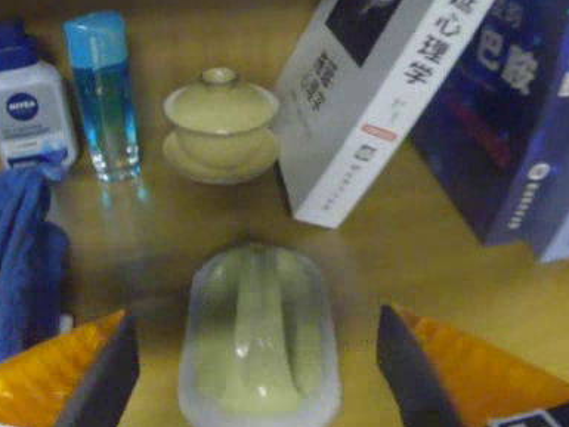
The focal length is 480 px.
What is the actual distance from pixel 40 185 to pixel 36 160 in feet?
0.267

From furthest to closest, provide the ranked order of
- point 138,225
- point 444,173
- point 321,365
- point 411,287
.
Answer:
point 444,173, point 138,225, point 411,287, point 321,365

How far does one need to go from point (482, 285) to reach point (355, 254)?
86 millimetres

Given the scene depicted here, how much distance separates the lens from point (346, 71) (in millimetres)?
294

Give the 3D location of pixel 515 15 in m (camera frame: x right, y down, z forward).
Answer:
(0.136, -0.124, 0.235)

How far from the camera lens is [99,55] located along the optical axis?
27.5cm

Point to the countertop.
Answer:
(444, 248)

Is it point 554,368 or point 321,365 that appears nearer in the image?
point 321,365

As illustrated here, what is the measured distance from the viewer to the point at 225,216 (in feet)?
1.093

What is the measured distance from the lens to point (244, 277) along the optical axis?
223 mm

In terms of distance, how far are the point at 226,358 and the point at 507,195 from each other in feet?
0.660

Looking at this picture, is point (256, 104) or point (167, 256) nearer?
point (167, 256)

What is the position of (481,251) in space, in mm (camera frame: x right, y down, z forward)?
(134, 34, 313)

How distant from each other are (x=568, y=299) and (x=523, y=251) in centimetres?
5.3

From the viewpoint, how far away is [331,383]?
21.0 centimetres

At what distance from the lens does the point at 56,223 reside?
31.4 centimetres

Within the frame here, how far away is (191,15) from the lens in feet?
1.152

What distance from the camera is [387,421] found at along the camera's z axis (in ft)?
0.718
